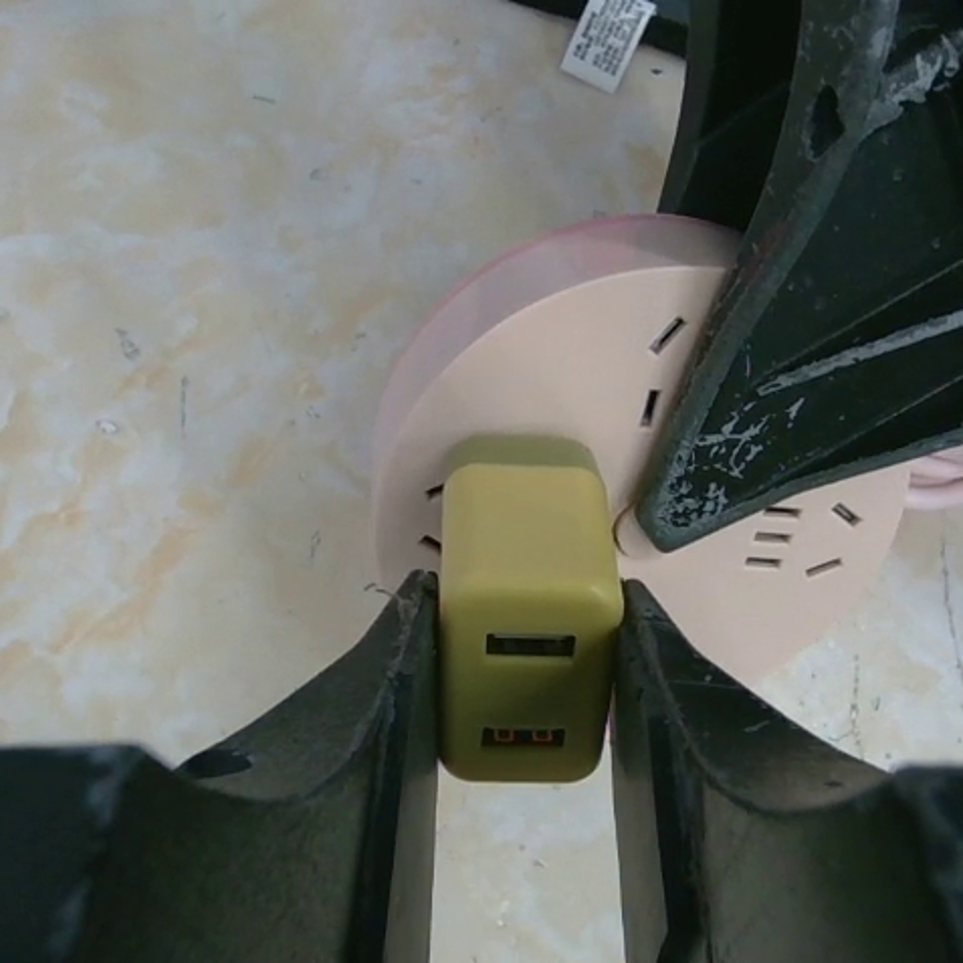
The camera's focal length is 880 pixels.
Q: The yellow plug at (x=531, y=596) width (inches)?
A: Best guess: 1.0 inches.
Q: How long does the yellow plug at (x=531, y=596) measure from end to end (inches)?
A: It measures roughly 2.3 inches.
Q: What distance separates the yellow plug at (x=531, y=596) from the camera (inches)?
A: Maybe 4.6 inches.
